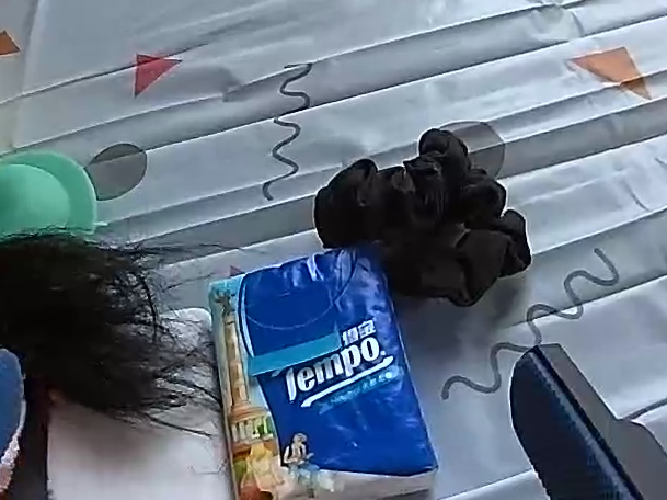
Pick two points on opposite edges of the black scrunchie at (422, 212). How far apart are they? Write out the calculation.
Real size ≈ 4.9 cm
Opposite edges: (382, 168), (471, 305)
Size in the image = √((471 − 382)² + (305 − 168)²) = 163 px
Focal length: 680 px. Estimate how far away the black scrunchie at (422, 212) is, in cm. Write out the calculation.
Depth = focal length × real size ÷ size in the image = 680 × 4.9 ÷ 163 = 20.4 cm
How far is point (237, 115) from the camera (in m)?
0.28
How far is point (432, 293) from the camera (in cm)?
19.5
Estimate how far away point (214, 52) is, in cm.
30.5
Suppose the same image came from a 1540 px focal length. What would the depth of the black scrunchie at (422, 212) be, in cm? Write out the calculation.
Depth = focal length × real size ÷ size in the image = 1540 × 4.9 ÷ 163 = 46.3 cm
